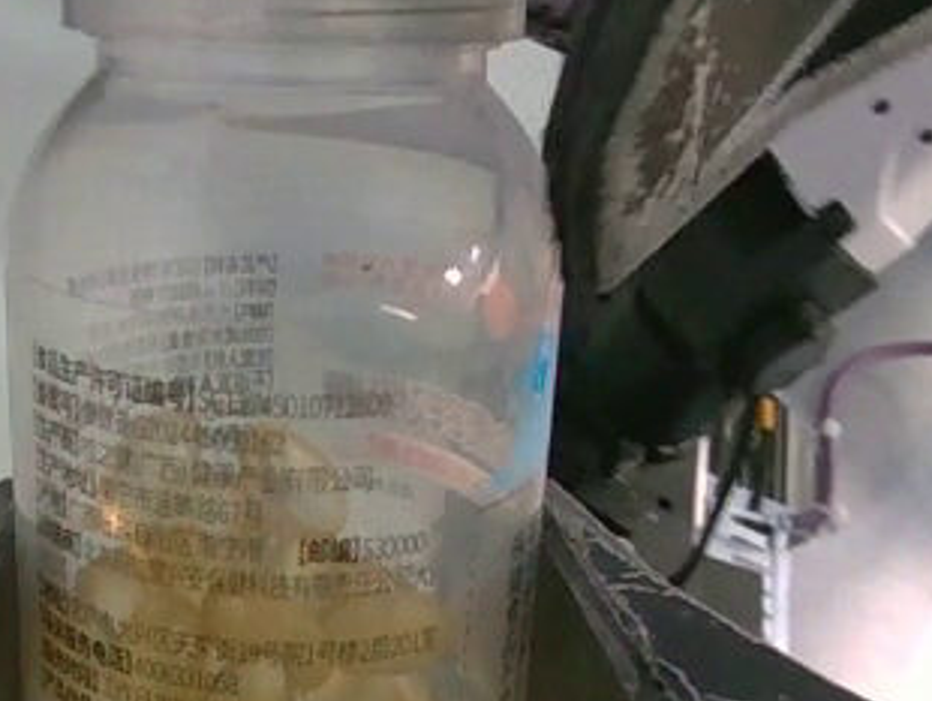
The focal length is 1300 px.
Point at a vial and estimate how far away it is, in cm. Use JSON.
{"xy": [284, 278], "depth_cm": 9.9}
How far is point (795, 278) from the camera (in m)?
0.45
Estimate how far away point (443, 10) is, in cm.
9.9
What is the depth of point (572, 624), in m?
0.11
